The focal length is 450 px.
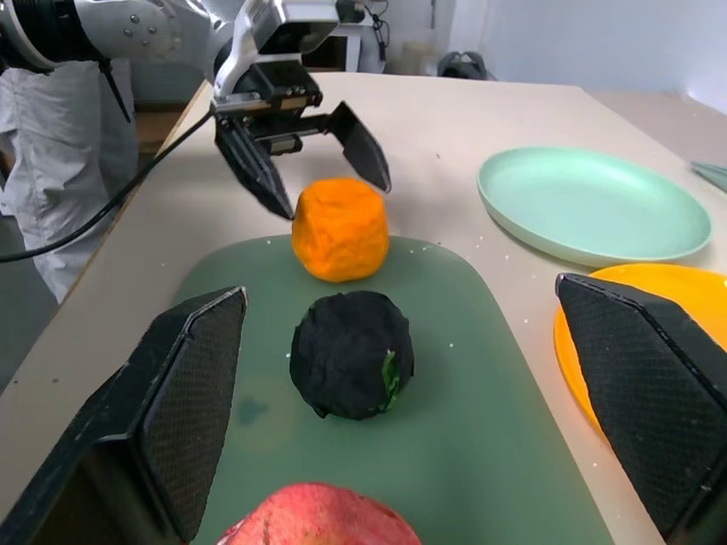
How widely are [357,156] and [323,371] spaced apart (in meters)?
0.187

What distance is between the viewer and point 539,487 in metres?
0.204

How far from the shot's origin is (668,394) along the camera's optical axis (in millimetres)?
67

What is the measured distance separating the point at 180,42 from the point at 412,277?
0.226 meters

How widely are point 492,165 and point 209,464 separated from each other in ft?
1.425

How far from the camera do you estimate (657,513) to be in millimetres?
69

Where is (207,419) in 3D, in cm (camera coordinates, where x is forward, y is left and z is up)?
(7.5, 2.5, -2.5)

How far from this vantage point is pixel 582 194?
1.418 feet

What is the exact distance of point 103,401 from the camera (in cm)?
6.0

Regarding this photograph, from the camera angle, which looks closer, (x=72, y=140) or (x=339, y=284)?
(x=339, y=284)

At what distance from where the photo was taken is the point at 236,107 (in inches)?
10.84

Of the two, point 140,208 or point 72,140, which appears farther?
point 72,140

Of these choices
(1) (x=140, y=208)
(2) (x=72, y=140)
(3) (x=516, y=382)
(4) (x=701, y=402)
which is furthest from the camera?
(2) (x=72, y=140)

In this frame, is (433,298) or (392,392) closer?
(392,392)

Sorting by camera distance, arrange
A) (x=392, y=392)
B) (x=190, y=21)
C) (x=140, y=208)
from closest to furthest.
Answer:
(x=392, y=392) → (x=190, y=21) → (x=140, y=208)

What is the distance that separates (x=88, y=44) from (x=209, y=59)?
0.085 m

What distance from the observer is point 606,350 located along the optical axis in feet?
0.272

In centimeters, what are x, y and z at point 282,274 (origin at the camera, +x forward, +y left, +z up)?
(30.9, 5.1, -0.2)

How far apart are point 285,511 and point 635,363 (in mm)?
103

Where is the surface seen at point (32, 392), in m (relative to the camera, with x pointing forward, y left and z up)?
(0.232, 0.170, -0.063)

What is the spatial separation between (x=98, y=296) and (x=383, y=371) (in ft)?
0.661

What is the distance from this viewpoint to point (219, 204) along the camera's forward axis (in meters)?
0.377

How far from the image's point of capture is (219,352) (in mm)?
82
